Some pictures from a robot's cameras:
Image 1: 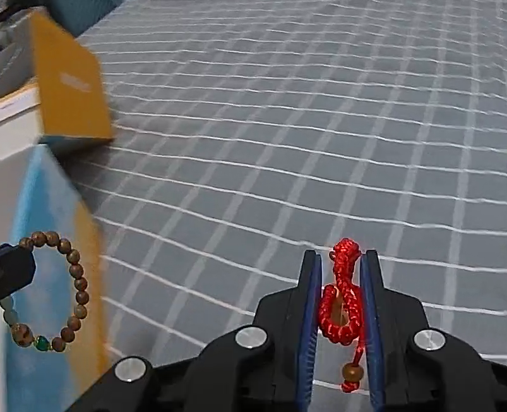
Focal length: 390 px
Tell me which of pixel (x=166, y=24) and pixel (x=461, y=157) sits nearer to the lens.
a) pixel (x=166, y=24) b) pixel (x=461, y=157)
b) pixel (x=461, y=157)

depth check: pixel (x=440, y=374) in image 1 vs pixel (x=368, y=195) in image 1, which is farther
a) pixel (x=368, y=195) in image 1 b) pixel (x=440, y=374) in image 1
a) pixel (x=368, y=195) in image 1

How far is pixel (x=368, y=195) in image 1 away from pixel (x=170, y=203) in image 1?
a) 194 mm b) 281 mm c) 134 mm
a) 194 mm

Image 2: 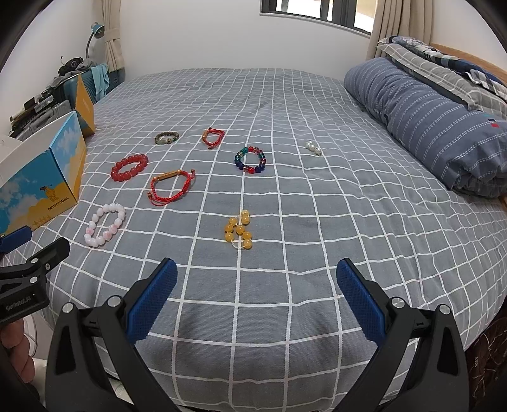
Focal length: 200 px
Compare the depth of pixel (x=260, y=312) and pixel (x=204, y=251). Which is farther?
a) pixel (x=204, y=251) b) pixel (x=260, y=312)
a) pixel (x=204, y=251)

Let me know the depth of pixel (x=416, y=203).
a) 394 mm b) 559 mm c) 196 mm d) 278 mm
d) 278 mm

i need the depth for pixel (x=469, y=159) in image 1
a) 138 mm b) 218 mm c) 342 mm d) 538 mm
c) 342 mm

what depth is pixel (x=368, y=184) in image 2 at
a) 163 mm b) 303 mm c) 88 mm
b) 303 mm

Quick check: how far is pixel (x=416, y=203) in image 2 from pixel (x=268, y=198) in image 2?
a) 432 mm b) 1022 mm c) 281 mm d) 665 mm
c) 281 mm

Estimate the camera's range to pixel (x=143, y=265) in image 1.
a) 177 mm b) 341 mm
b) 341 mm

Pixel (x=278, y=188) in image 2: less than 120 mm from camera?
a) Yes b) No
b) No

